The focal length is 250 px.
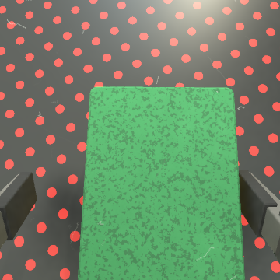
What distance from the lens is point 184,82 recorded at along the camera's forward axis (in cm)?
15.3

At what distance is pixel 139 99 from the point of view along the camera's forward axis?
0.365 ft

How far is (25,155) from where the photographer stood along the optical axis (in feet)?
0.481

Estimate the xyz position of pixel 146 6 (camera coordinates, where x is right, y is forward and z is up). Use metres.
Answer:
(0.004, 0.164, 0.089)

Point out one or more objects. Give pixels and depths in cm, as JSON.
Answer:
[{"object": "sponge", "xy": [161, 186], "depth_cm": 10.3}]

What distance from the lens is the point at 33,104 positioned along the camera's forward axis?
0.501ft

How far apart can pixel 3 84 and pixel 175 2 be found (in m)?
0.125

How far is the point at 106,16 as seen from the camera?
0.164m

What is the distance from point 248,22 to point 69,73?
0.394 ft

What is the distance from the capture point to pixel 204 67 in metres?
0.154

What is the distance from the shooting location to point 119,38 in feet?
0.526

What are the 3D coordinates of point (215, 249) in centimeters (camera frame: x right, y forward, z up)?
(3.0, 9.8, -4.3)

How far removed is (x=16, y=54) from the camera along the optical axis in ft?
0.526
